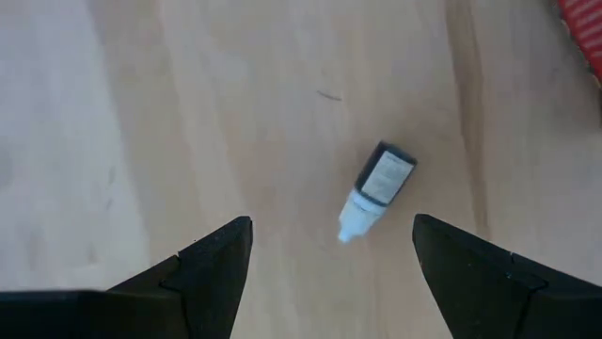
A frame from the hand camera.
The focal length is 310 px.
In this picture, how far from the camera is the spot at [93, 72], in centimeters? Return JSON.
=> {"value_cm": 18.6}
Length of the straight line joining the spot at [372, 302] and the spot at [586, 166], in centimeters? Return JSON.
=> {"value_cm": 10.8}
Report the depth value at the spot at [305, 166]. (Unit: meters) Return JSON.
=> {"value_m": 0.153}
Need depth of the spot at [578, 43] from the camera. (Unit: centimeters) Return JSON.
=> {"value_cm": 10.7}
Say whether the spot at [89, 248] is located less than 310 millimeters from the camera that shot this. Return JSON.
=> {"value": true}
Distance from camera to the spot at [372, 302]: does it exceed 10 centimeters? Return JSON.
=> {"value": true}
